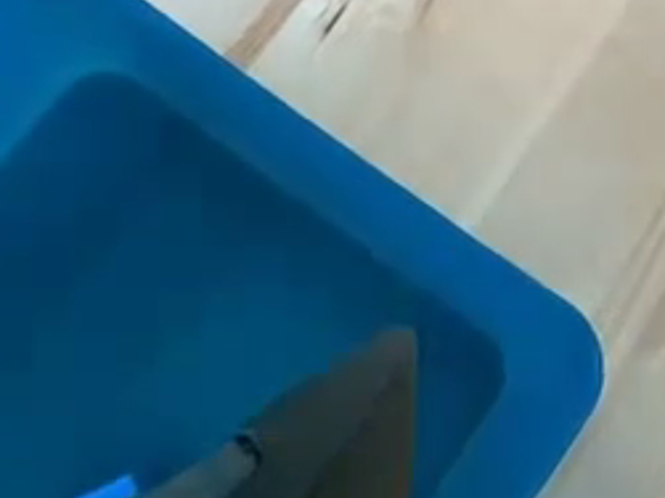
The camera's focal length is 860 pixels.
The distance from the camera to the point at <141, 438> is 0.28 m.
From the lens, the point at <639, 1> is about 0.28 m away.
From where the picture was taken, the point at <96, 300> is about 0.28 m away.
